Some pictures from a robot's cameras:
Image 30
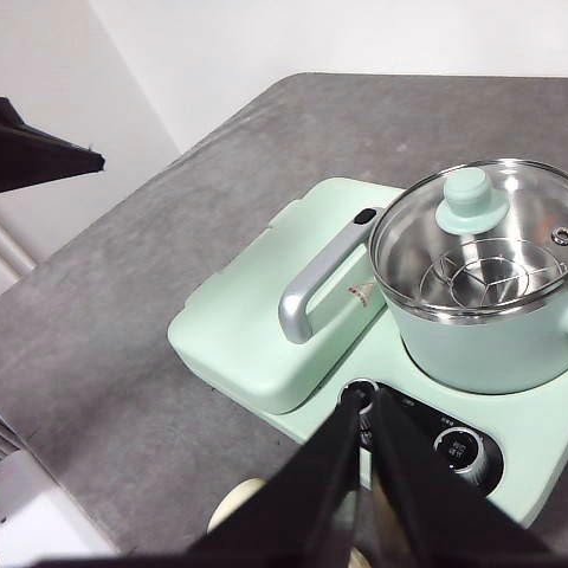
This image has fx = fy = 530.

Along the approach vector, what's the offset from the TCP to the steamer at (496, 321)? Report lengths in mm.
191

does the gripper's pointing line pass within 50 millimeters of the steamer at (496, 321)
nope

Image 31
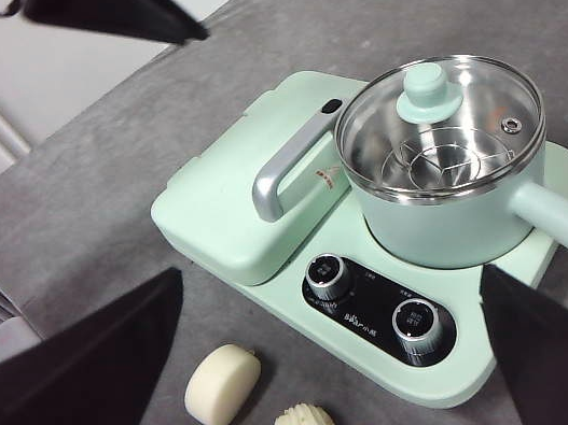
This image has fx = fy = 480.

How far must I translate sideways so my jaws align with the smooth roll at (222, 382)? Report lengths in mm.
left by 86

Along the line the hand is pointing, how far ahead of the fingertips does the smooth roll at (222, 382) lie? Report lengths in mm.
194

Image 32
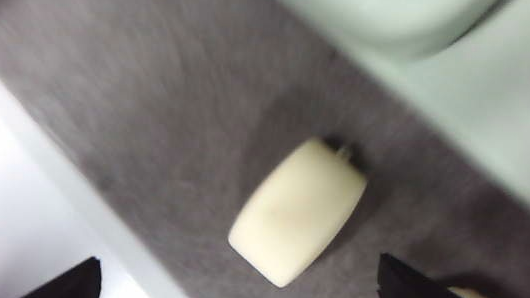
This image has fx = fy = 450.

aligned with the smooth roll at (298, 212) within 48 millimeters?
yep

